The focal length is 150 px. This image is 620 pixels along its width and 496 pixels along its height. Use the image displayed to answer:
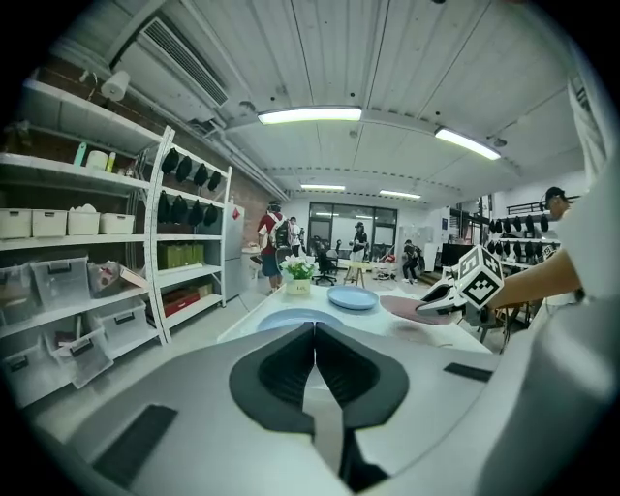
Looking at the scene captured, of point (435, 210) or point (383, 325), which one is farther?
point (435, 210)

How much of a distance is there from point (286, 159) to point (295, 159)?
24.0 cm

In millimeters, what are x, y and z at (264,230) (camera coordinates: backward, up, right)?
(-2371, 331, -813)

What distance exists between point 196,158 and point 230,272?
164.7cm

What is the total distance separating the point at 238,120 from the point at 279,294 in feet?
8.861

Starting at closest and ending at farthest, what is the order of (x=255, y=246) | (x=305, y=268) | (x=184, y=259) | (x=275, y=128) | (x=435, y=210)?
(x=305, y=268) < (x=184, y=259) < (x=275, y=128) < (x=255, y=246) < (x=435, y=210)

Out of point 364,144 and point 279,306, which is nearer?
point 279,306

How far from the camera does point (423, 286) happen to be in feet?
12.186

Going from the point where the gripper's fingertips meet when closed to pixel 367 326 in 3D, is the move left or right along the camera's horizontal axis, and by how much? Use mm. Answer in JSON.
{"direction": "right", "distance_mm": 180}

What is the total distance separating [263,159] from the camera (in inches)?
127.20

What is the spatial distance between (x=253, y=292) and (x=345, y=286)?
7.646 ft

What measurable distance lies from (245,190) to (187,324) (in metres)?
3.088

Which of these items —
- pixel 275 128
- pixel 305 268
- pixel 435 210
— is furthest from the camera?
pixel 435 210

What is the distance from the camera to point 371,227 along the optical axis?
16.766 feet

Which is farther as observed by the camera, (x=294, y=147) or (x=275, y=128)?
(x=294, y=147)

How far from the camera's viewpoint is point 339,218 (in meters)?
5.160

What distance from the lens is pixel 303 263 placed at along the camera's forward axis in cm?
72.5

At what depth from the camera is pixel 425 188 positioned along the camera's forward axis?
11.090 ft

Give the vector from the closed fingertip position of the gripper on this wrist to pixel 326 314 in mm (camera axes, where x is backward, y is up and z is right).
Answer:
(-362, -165, 37)

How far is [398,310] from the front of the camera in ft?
1.112

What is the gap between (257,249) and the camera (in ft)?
10.160

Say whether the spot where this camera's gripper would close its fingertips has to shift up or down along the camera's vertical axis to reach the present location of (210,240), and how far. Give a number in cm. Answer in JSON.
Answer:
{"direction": "up", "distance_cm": 18.6}

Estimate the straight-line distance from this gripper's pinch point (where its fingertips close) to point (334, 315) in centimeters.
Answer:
47.7

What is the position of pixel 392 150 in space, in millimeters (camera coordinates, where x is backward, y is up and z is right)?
(-2365, 1958, 1556)

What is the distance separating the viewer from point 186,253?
1.490m

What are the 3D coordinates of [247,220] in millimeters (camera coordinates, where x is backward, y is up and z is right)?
(-3541, 758, -1695)

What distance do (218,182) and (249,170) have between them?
171.8 centimetres
